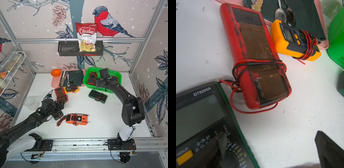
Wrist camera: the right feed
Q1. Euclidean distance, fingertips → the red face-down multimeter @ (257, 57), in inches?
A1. 4.4in

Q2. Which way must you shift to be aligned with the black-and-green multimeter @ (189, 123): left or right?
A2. Left

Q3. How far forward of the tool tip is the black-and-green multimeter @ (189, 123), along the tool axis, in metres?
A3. 0.017m

